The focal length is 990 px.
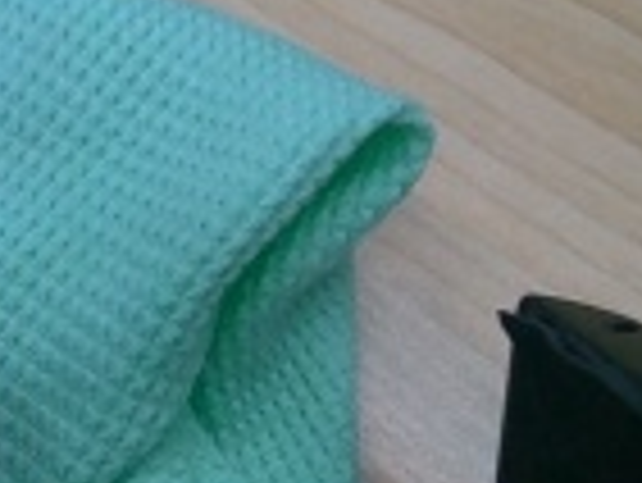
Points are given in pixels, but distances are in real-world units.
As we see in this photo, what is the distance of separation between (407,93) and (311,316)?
46 mm

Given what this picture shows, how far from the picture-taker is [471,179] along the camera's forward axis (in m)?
0.148

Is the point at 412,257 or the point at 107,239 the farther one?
the point at 412,257

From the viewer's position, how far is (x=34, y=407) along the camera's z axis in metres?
0.103

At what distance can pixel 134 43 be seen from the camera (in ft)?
0.389

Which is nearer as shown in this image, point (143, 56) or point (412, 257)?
point (143, 56)

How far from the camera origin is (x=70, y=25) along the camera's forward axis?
4.70 inches

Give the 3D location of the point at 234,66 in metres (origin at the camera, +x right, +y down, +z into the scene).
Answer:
(-0.011, -0.021, 0.118)

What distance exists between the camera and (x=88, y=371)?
0.105 metres

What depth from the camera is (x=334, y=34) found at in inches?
6.21

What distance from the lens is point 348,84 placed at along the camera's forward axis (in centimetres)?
11.9

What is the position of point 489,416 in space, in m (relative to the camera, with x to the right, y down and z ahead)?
(0.021, 0.022, 0.131)

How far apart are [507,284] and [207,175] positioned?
5.0 centimetres

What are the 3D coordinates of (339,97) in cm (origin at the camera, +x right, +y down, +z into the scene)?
(0.2, -1.6, 11.6)

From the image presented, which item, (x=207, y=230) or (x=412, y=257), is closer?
(x=207, y=230)

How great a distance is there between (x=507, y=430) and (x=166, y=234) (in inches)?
1.61

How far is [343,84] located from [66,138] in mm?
33

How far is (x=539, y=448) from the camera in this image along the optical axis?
94mm

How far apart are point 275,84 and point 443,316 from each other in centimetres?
4.1

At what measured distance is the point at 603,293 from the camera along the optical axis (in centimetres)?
14.3

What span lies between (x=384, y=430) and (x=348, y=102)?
0.041 meters
